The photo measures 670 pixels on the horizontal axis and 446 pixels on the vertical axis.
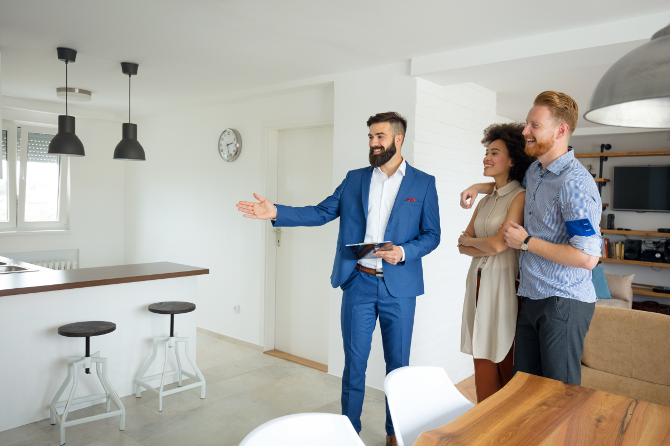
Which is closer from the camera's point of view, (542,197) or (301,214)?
(542,197)

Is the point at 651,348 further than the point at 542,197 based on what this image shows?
Yes

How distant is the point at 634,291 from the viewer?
577 cm

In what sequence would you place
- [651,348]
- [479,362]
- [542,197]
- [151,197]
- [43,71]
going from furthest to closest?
[151,197]
[43,71]
[651,348]
[479,362]
[542,197]

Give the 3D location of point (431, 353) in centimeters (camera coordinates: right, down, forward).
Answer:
(72, 97, 346)

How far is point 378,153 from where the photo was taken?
2395 millimetres

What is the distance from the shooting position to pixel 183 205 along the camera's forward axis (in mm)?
5152

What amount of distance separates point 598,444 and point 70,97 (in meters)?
5.05

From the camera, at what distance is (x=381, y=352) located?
3.29 meters

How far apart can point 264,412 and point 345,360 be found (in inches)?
37.8

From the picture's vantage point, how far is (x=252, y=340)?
448 centimetres

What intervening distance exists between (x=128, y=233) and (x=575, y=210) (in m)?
5.52

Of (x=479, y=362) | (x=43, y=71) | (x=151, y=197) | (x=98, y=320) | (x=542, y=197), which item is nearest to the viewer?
(x=542, y=197)

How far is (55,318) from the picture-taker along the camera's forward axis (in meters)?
2.88

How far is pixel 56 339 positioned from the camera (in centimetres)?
289

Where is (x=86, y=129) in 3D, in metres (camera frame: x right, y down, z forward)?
(-2.96, -1.12, 5.54)

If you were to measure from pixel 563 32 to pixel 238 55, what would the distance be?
2063 mm

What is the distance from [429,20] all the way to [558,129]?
1118 mm

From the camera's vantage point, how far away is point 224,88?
426cm

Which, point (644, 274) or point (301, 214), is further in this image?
point (644, 274)

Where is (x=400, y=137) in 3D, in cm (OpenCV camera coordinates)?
(34, -45, 244)

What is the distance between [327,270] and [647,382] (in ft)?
7.71

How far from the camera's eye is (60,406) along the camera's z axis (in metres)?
2.87
